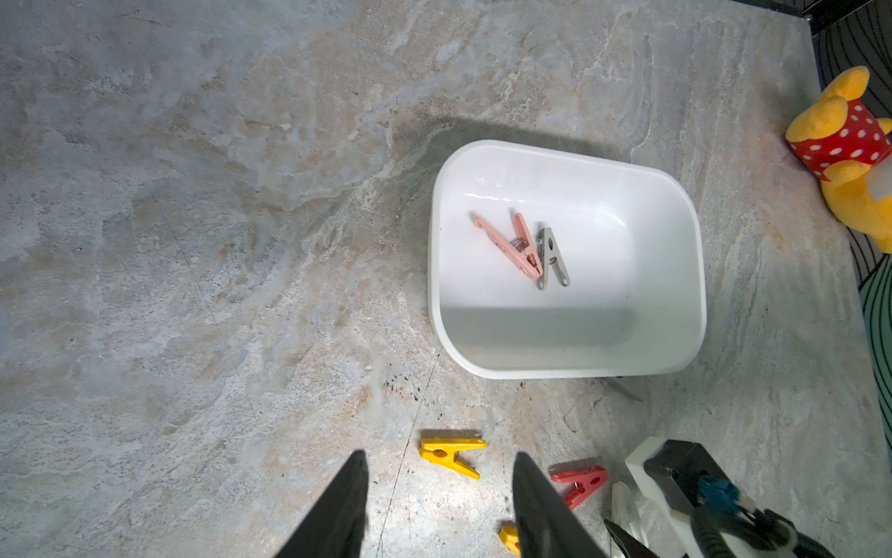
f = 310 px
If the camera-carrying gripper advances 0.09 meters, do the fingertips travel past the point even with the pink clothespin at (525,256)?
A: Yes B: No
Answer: B
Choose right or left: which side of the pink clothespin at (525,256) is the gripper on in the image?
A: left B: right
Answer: A
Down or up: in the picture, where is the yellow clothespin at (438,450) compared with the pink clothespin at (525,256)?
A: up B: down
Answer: B
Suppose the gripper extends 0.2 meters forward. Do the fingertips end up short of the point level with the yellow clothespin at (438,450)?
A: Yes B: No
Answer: B
